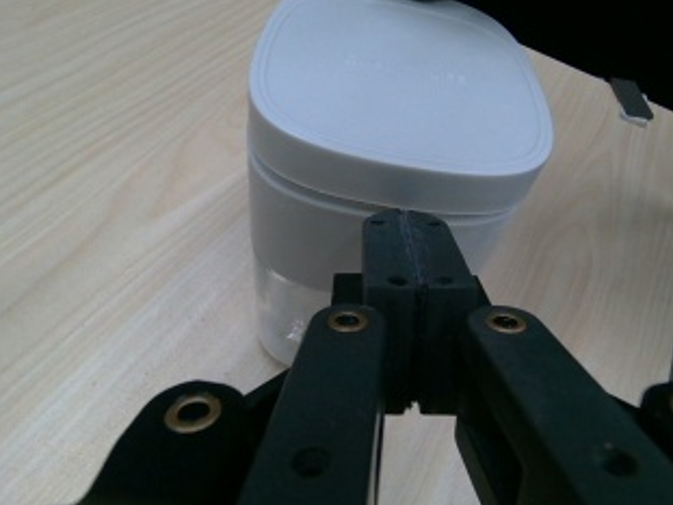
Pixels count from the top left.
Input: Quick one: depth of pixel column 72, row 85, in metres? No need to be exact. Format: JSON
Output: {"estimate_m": 0.28}
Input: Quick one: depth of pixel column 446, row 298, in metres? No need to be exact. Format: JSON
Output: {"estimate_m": 0.08}
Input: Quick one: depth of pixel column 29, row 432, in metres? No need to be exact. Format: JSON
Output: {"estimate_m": 0.17}
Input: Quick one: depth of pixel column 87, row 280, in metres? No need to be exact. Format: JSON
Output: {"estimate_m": 0.21}
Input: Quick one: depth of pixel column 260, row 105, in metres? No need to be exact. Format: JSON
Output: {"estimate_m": 0.11}
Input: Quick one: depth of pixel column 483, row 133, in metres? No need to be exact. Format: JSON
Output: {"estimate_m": 0.12}
